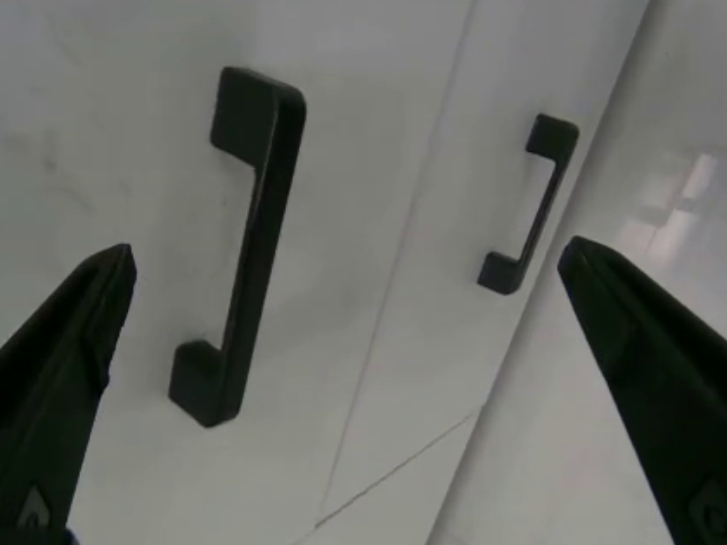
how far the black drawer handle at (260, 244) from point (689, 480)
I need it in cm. distance from the black drawer handle at (260, 244) to point (689, 480) is roughly 10.5 centimeters
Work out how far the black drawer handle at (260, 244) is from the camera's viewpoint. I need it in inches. The camera is separated from the black drawer handle at (260, 244) by 5.9 inches.
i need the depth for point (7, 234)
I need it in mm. From where the picture was taken, point (7, 234) is about 111 millimeters away.
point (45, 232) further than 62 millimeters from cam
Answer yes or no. yes
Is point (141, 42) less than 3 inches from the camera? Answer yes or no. no
